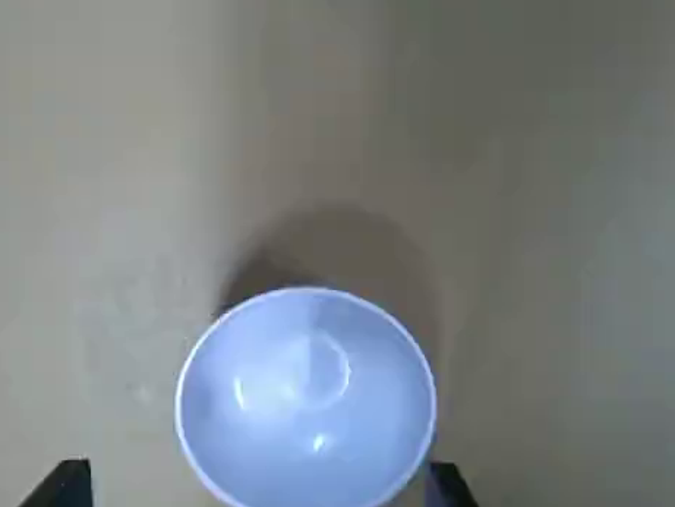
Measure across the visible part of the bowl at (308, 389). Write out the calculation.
Real size ≈ 13.2 cm
Edge pixels: (176, 407), (435, 407)
Size in pixels = 435 − 176 = 259 px
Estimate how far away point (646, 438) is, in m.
0.357
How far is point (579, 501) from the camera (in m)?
0.368
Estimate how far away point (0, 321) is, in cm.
33.9
